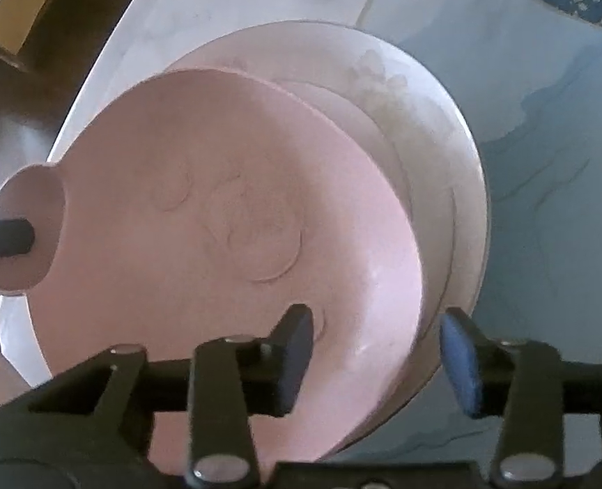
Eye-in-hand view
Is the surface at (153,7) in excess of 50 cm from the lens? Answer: No
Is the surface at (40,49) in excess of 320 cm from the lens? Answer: No
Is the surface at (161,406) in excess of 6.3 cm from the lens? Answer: Yes
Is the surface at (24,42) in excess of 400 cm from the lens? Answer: No
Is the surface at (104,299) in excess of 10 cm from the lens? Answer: Yes
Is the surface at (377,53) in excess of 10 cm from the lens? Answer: Yes
